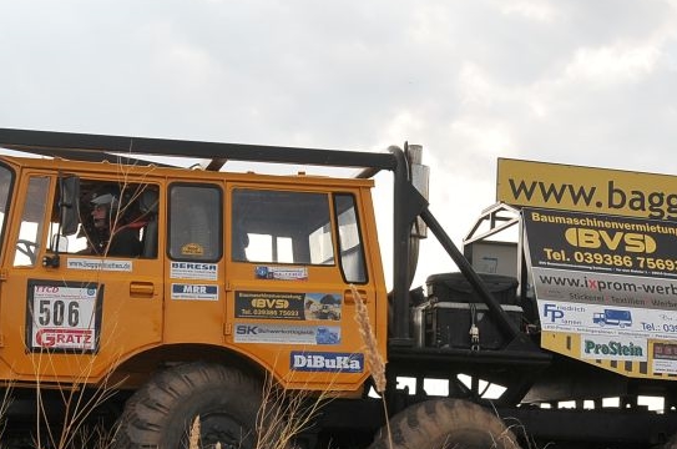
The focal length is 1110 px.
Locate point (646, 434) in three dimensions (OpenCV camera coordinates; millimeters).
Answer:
(2367, 1613, 8351)

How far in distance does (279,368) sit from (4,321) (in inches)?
69.1

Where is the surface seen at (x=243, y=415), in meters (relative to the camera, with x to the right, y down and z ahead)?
(-0.61, 1.24, 7.20)

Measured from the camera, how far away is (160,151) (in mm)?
7640

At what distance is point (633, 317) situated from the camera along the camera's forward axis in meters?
8.12

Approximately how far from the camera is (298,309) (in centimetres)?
741

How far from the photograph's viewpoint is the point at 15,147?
24.9ft

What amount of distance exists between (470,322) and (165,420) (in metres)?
2.43

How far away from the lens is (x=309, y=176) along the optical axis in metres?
7.76

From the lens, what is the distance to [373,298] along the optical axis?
757 cm

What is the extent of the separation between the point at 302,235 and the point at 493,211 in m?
2.17

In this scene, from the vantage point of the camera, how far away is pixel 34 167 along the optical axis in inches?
292

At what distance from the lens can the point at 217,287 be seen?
7338 millimetres

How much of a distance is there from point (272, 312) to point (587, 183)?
2812mm

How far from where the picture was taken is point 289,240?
760 cm

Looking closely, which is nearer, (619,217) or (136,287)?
(136,287)

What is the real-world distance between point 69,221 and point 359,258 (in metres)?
1.93

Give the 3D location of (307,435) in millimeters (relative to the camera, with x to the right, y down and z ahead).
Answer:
(-218, 1475, 7715)

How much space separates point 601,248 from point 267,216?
8.54 ft
